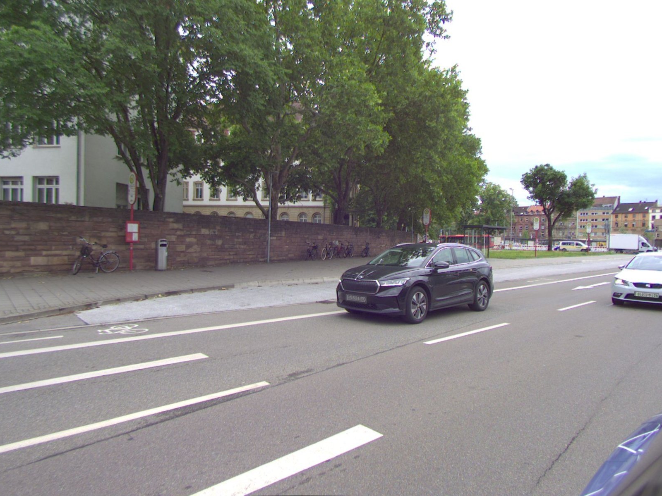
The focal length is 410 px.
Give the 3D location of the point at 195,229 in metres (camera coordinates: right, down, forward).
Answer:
(-5.88, -0.76, 17.38)

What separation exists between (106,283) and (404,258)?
845 centimetres

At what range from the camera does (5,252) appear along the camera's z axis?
38.6 ft

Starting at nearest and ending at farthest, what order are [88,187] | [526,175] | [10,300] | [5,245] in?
[10,300], [5,245], [88,187], [526,175]

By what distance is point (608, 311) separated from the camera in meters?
10.3

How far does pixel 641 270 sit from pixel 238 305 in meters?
10.7

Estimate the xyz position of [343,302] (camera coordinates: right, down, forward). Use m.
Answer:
(0.26, 1.14, 8.99)

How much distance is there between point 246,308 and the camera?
389 inches

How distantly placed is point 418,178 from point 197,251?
55.5 feet

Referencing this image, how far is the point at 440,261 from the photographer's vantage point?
897 cm

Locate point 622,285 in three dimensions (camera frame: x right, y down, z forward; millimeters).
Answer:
(7730, 968, 11552)

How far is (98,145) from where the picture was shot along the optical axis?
70.9ft

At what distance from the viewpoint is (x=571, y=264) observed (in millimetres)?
31819

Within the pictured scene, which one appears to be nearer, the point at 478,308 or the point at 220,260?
the point at 478,308

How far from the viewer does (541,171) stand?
175 ft

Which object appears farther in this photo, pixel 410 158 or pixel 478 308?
pixel 410 158

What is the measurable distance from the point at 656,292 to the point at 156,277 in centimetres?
1413

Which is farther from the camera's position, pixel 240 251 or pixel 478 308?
pixel 240 251

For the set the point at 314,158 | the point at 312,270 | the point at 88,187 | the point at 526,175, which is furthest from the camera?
the point at 526,175

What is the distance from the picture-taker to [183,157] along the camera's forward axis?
1891 cm

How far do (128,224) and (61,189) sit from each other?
31.2ft

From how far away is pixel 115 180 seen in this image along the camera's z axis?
75.9 feet

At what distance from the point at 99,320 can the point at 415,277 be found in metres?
6.30
